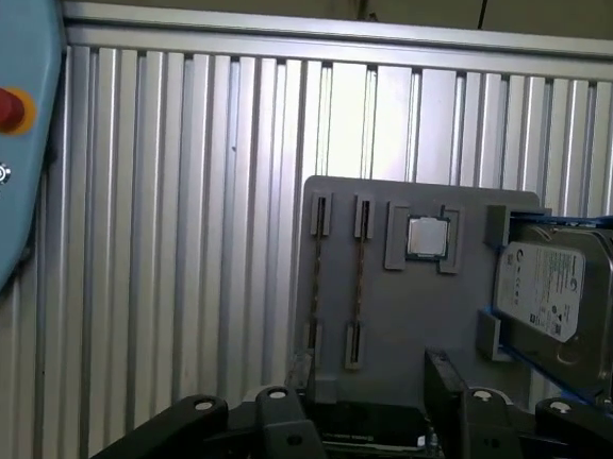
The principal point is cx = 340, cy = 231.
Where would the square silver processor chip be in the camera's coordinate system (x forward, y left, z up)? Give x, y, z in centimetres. (35.3, -7.4, -0.1)
